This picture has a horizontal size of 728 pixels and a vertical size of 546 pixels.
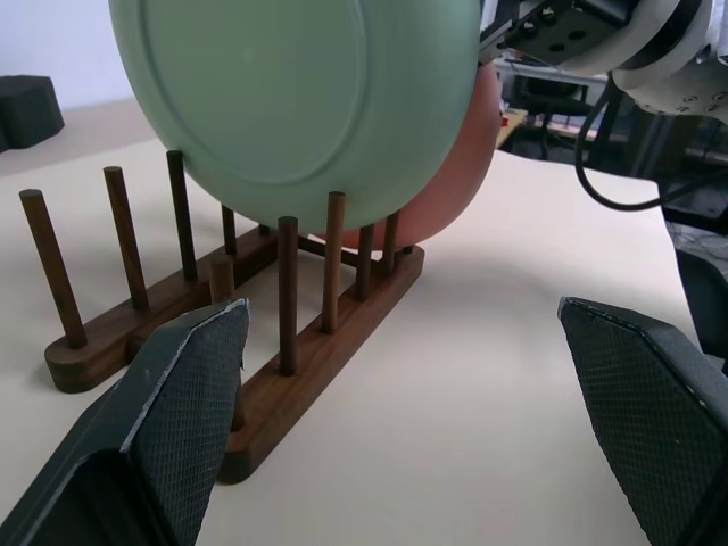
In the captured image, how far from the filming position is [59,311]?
0.201 metres

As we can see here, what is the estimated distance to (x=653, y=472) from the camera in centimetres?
7.0

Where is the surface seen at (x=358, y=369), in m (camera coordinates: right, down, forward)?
(-0.002, 0.051, 0.242)

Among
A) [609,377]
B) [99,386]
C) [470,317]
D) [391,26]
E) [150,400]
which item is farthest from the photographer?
[470,317]

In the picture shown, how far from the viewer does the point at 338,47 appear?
17.8 cm

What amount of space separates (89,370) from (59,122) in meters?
0.483

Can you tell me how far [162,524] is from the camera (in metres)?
0.062

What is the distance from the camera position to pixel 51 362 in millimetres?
204

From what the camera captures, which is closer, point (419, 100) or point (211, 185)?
point (419, 100)

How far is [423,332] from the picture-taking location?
27.4 centimetres

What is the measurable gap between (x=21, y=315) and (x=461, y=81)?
0.264 m

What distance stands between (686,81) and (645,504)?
0.230 metres

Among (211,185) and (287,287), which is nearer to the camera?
(287,287)

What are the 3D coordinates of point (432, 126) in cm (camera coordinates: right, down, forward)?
(3.0, -6.3, 19.1)

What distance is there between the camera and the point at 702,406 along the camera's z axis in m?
0.061

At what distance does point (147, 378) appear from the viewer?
65 mm

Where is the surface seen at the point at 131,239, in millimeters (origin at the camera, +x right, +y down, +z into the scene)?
(-114, -17, 221)

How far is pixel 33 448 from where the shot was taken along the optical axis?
0.182 m

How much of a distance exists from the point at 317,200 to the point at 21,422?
16.2cm

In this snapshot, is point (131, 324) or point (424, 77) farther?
point (131, 324)

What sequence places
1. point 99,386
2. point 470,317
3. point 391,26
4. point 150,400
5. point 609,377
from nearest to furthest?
point 150,400
point 609,377
point 391,26
point 99,386
point 470,317

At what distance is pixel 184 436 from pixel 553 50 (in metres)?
0.219
